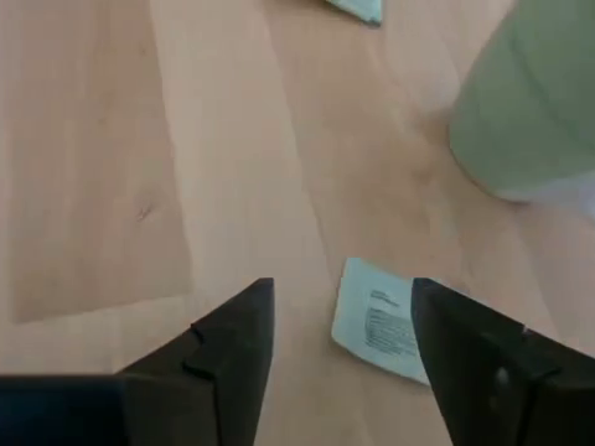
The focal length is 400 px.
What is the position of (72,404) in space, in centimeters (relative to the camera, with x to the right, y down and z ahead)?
(-2.0, 1.6, 3.5)

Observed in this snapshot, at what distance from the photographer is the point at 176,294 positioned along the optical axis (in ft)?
0.396

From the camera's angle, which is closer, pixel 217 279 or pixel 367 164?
pixel 217 279

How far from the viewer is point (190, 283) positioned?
12.3cm

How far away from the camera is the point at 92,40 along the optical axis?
0.142m

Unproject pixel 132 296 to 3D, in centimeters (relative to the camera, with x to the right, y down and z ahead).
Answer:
(-4.8, 2.1, 11.7)

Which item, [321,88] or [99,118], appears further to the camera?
[321,88]

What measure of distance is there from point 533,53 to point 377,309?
0.312 feet

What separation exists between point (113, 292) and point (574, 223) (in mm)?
197

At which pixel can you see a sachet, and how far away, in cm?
(379, 321), 13.7 cm

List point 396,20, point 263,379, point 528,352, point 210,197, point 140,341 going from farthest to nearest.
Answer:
point 396,20 > point 210,197 > point 140,341 > point 263,379 > point 528,352

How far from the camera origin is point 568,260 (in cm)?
17.6

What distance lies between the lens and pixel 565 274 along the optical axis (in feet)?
0.565

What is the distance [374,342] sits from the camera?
13.4cm

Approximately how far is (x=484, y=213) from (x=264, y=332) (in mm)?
122

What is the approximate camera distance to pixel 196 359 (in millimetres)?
62

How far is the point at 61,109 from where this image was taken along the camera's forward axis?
0.130 metres
